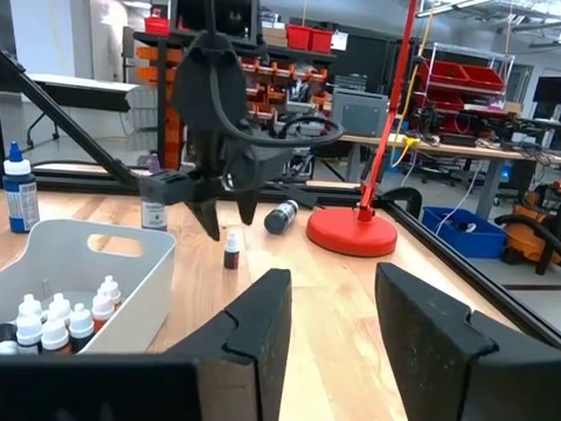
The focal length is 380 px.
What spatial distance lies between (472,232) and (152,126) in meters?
2.498

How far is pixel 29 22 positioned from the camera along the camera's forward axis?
15.086ft

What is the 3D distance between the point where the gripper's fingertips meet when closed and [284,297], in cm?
3.1

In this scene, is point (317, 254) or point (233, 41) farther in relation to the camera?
point (317, 254)

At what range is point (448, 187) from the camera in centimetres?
420.7

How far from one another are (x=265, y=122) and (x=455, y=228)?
1644 mm

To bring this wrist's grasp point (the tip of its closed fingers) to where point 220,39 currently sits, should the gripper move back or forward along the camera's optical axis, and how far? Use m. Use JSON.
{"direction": "forward", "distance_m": 0.184}

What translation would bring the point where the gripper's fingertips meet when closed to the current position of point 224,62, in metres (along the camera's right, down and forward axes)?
(-0.059, -0.137, 0.192)

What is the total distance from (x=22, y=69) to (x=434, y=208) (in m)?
2.935

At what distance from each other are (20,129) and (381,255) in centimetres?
464.9

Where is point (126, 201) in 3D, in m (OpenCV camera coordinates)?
(-0.267, -0.015, 0.669)

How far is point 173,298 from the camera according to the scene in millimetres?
407

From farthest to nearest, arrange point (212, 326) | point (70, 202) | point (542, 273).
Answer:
point (542, 273) → point (70, 202) → point (212, 326)

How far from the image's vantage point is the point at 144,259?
1.243 ft

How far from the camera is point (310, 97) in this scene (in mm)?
2318

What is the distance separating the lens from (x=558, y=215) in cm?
246.7

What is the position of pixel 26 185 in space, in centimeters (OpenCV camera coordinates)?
(-32.7, -3.2, 49.6)

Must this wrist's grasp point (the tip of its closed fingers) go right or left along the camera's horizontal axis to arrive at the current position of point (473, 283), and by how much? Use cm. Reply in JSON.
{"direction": "right", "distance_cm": 24.8}

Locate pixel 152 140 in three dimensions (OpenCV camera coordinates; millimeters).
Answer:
(-972, -530, 2920)

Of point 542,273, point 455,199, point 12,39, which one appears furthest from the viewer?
point 12,39

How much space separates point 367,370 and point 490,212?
125.91 inches

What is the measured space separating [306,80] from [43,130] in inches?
140.46

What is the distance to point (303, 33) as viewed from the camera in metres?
2.230

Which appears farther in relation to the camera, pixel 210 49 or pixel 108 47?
pixel 108 47

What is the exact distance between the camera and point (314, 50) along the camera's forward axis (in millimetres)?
2259

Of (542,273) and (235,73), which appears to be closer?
(235,73)

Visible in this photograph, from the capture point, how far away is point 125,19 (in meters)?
4.917
